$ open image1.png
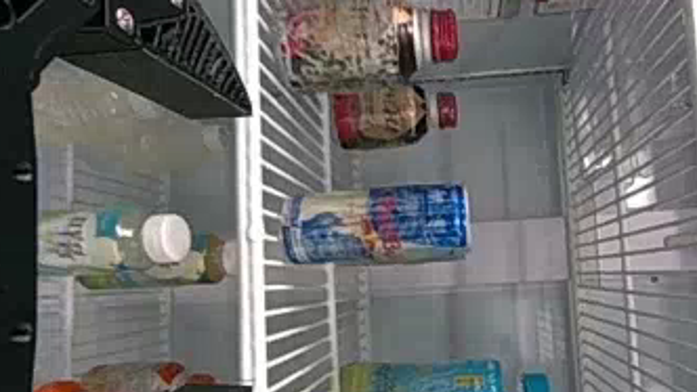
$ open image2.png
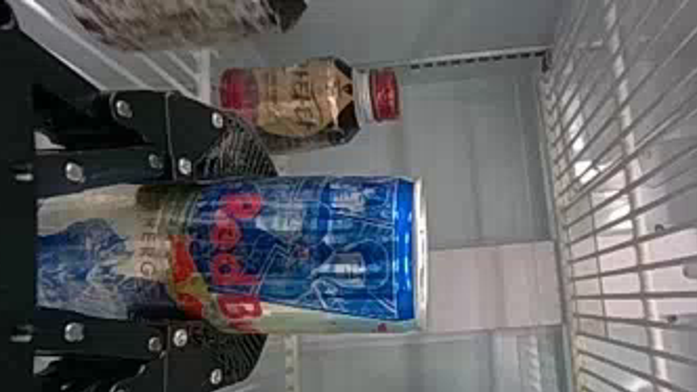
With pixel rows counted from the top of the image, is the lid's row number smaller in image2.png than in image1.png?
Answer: yes
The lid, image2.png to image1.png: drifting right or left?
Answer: left
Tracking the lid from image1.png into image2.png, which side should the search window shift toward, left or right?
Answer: right
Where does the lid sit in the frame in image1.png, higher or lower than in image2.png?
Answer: lower
